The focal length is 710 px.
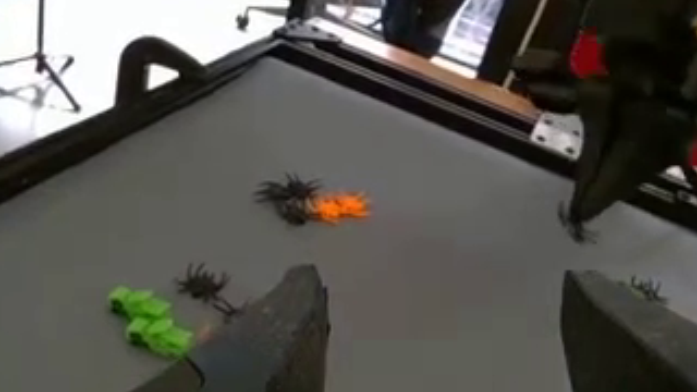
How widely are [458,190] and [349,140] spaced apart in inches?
4.23

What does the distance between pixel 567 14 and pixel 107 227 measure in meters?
0.93

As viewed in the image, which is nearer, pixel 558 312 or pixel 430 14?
pixel 558 312

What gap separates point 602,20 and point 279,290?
1.206ft

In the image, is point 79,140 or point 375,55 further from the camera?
point 375,55

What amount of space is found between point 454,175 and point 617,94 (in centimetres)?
21.1

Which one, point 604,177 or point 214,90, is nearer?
point 604,177

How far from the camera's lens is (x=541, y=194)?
64.0 centimetres

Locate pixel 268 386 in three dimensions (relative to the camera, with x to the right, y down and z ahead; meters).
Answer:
(-0.008, 0.019, 0.071)

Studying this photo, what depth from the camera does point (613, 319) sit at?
8.3cm

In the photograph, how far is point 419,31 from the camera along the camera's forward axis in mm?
3087

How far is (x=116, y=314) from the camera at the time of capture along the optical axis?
38.8 cm

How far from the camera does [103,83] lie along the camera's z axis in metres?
2.34

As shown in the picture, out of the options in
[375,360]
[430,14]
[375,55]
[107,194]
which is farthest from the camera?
[430,14]

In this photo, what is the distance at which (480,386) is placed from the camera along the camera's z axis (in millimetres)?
414

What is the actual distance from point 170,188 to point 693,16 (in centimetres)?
35.1

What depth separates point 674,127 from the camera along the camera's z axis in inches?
16.18

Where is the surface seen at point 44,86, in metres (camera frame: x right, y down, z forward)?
(-0.989, -0.359, 2.297)

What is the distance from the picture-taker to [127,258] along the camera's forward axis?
42.8 centimetres

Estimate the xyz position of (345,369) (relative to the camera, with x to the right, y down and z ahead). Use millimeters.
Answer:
(-2, 97, 398)

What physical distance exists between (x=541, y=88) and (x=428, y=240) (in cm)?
13.8

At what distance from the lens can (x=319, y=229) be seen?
0.51 m

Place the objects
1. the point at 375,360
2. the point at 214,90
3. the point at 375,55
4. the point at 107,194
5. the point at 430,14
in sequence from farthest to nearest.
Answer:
the point at 430,14
the point at 375,55
the point at 214,90
the point at 107,194
the point at 375,360
